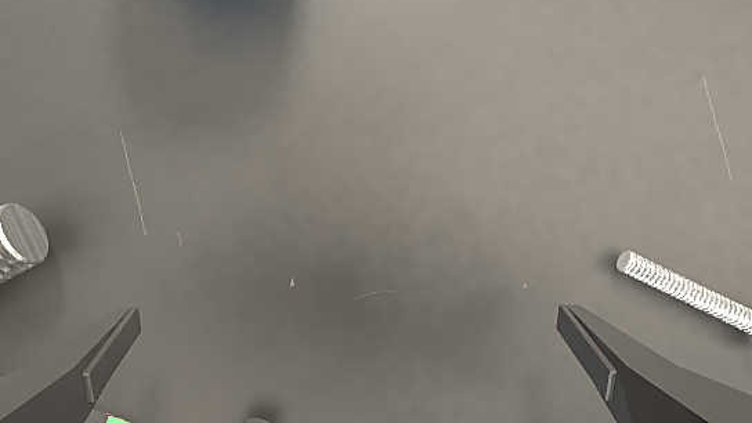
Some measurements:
**Question:** In the approach direction, what's the distance between the fingertips and the point at <418, 250>, in cm? Round it. Leave out the unit.
**Answer:** 2

**Question:** Is the pointing axis of your fingers within 4 cm of the bolt?
**Answer:** No

**Question:** Exercise: find the lateral displacement from the fingertips to the point at <418, 250>. [cm] Round it. Leave out the unit. Use signs: + is right.
**Answer:** 2

